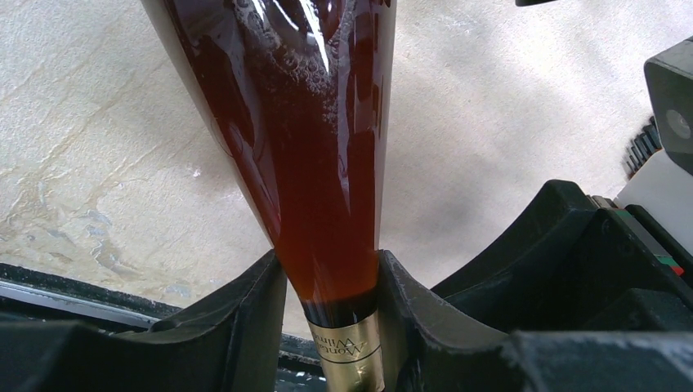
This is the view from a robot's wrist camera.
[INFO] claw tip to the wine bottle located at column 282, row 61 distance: 93 millimeters.
